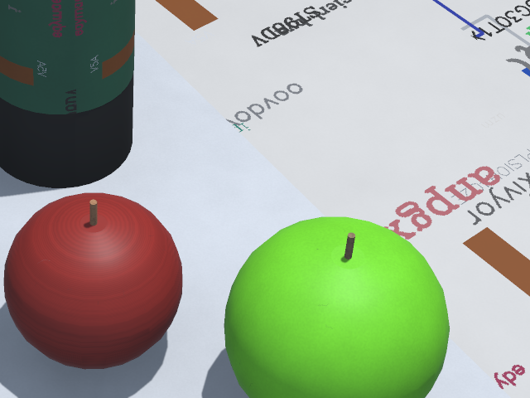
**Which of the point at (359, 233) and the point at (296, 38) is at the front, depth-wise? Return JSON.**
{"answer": "point at (359, 233)"}

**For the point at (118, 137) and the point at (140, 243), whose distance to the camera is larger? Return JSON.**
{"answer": "point at (118, 137)"}

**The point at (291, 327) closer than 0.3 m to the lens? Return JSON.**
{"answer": false}

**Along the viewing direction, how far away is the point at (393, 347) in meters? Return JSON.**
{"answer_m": 0.495}

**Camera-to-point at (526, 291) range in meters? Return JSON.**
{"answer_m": 0.597}

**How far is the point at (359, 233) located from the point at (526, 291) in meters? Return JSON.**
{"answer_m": 0.112}

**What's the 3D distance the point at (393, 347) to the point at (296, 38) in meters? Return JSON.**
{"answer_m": 0.238}

